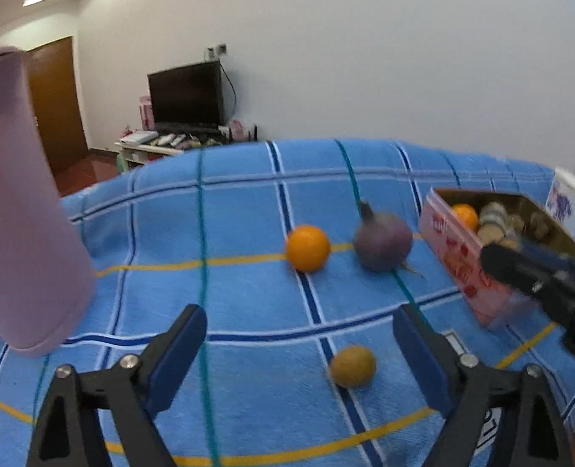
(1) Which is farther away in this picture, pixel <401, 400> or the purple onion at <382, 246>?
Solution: The purple onion at <382, 246> is further away.
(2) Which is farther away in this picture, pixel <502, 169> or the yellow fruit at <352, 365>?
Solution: Pixel <502, 169> is further away.
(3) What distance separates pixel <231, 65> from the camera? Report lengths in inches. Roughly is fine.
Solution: 54 inches.
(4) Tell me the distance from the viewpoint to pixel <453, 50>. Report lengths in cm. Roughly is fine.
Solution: Looks like 76 centimeters.
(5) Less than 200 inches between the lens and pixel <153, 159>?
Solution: Yes.
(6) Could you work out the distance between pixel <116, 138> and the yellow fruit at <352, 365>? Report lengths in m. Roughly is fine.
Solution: I get 3.39 meters.
